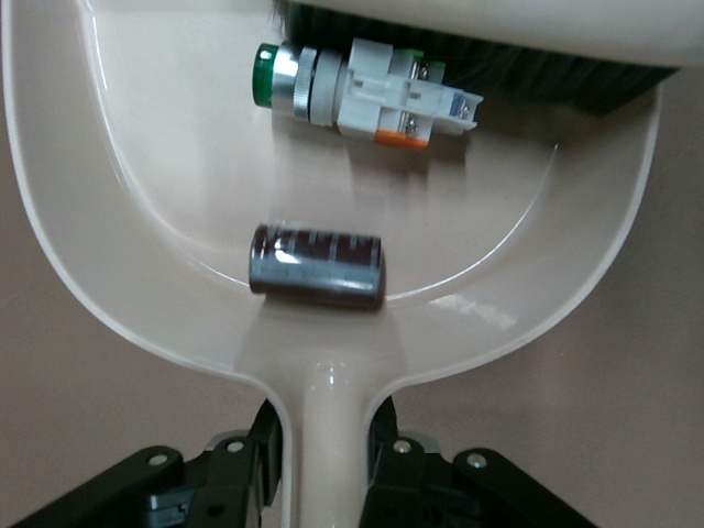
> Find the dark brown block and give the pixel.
(318,266)
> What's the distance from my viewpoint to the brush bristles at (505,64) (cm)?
15.0 centimeters.
